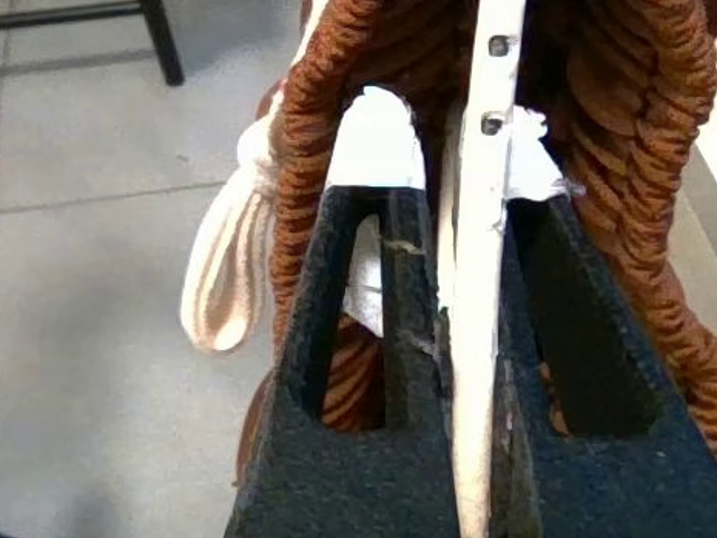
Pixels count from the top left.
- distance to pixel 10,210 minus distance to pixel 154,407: 0.17 metres
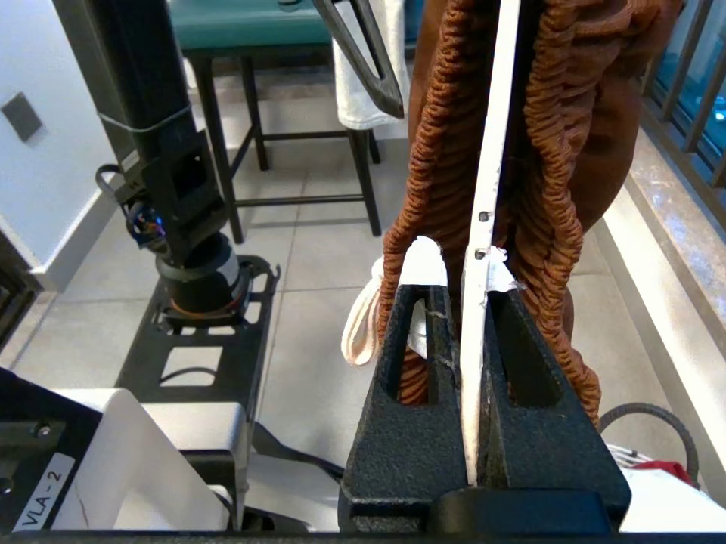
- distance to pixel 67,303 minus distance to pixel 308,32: 0.30 metres
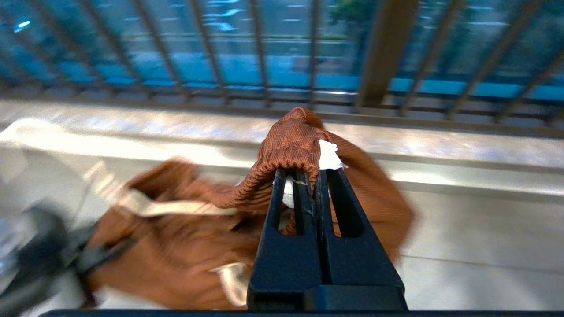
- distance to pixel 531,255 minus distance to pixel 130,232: 0.69 metres
